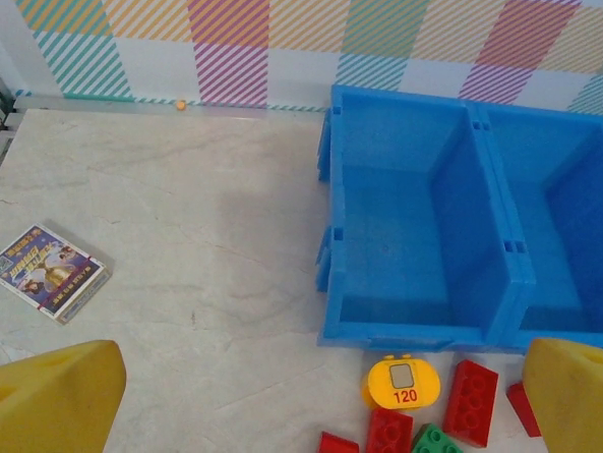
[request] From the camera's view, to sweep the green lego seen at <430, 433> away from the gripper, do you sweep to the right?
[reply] yes
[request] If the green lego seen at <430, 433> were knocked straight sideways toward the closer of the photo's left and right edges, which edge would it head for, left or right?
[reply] right
